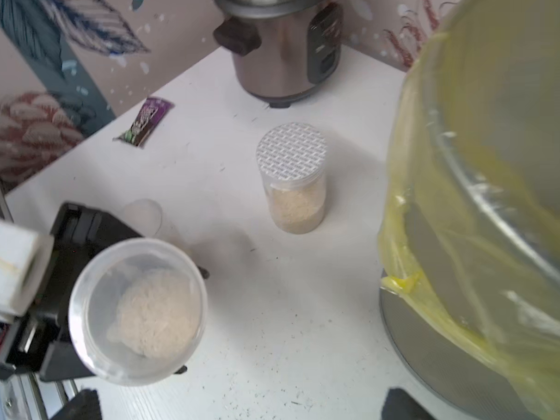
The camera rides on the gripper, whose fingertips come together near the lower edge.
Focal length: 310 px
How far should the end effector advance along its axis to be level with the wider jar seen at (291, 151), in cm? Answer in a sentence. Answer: Only counting the approach direction, the wider jar seen at (291, 151) is forward of the fingertip plane by 30.2 centimeters.
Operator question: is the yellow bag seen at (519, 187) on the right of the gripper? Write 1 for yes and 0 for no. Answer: 1
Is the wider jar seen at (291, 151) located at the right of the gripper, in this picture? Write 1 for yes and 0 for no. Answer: 1
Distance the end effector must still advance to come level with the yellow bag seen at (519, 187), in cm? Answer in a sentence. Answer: The remaining forward travel before the fingers are even with the yellow bag seen at (519, 187) is 5.6 centimeters.
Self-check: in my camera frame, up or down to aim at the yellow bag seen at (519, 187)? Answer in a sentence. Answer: Seen from the hand camera, aiming at the yellow bag seen at (519, 187) calls for a shift up.
